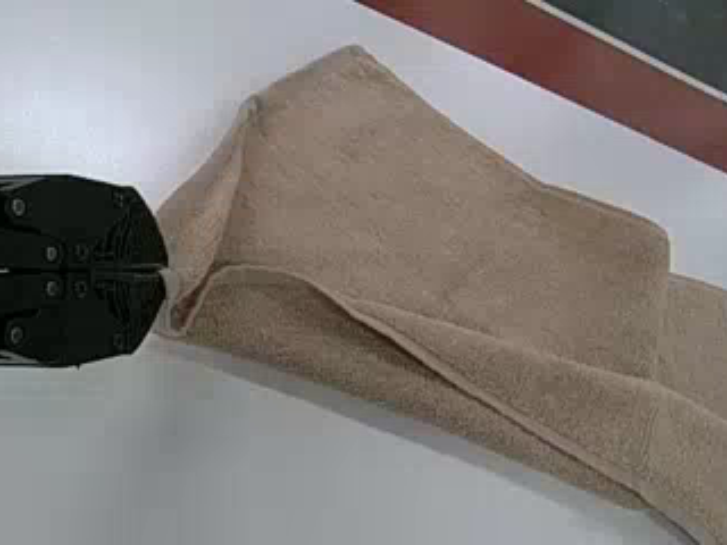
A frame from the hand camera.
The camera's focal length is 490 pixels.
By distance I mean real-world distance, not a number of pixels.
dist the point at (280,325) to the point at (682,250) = 38.9 cm
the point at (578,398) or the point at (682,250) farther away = the point at (682,250)
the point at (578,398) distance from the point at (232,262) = 22.7 cm
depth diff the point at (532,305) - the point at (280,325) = 8.6 cm
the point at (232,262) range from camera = 27.8 cm
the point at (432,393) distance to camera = 28.2 cm
